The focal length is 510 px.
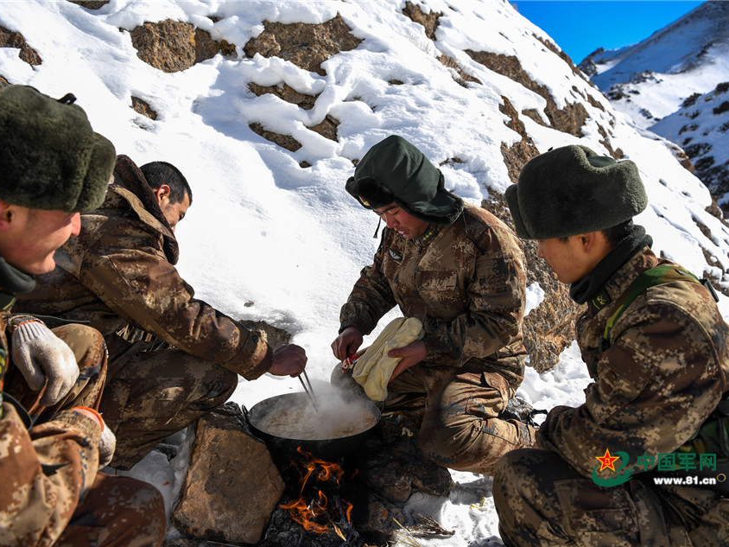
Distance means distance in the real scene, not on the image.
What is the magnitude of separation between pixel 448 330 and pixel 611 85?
49.3 metres

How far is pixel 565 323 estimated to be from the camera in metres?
4.93

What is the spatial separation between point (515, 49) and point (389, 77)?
3066mm

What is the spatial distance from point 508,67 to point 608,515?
7784mm

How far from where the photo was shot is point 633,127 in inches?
527

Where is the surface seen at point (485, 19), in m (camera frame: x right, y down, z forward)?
(2.21, -4.62, 9.25)

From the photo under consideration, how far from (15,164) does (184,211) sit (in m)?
1.58

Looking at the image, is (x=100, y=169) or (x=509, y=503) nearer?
(x=100, y=169)

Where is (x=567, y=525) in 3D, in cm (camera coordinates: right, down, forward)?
(78, 97, 194)

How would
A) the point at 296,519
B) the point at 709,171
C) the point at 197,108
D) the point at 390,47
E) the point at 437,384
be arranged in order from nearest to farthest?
the point at 296,519
the point at 437,384
the point at 197,108
the point at 390,47
the point at 709,171

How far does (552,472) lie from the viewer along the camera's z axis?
2.03 metres

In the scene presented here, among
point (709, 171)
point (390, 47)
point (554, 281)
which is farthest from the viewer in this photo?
point (709, 171)

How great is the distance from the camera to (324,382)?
3.25 meters

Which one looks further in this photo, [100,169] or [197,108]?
[197,108]

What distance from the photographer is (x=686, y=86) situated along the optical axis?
4100 cm

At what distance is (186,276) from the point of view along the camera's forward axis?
412 cm

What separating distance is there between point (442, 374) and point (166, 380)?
1.51 metres

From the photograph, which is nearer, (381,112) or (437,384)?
(437,384)

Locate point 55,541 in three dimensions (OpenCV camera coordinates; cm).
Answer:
(-98, 85, 165)

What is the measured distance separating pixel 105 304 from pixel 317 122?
4279 millimetres

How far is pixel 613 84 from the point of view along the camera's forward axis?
45656mm

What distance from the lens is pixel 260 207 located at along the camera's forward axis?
5.09 meters

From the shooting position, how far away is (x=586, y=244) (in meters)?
2.06
